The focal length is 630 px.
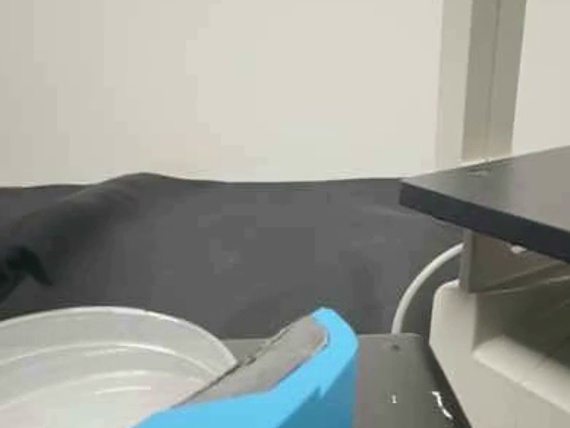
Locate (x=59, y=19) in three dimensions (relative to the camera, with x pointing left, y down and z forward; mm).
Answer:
(371, -318, 1102)

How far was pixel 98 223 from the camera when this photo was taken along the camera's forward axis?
2.986 ft

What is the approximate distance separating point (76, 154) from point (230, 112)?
293mm

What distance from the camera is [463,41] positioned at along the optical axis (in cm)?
35.0

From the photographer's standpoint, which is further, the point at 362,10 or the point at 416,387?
the point at 362,10

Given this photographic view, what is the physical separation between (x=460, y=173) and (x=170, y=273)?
1.662ft

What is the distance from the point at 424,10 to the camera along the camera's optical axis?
103.6 cm

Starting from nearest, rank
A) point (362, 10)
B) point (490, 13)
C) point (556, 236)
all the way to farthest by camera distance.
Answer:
point (556, 236), point (490, 13), point (362, 10)

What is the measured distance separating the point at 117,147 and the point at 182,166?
0.388 feet

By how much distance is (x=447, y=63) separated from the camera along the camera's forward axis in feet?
1.182

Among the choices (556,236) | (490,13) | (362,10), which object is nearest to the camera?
(556,236)

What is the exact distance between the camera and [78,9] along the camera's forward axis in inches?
43.06

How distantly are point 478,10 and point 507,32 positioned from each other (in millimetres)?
27

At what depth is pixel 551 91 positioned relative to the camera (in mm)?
1014

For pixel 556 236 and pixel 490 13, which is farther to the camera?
pixel 490 13

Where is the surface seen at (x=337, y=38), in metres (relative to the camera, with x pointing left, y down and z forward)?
(-0.087, -0.284, 1.064)

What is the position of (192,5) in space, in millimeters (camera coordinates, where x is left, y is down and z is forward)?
(149, -336, 1073)

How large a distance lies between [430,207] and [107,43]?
0.933m

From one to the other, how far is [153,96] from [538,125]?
64.3 cm

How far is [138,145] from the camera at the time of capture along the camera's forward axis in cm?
115.6

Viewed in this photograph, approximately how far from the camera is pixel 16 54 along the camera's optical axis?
1.126 metres

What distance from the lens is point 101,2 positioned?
3.562 feet
